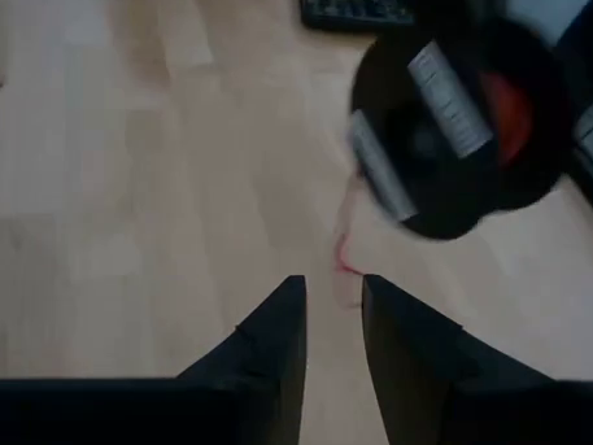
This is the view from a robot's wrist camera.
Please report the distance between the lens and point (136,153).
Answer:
about 32 cm
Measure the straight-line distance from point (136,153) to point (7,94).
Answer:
about 12 cm
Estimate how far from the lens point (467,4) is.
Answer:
about 13 cm
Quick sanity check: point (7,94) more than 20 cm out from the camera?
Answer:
yes
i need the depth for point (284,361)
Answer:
about 6 cm
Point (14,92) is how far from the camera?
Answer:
about 33 cm
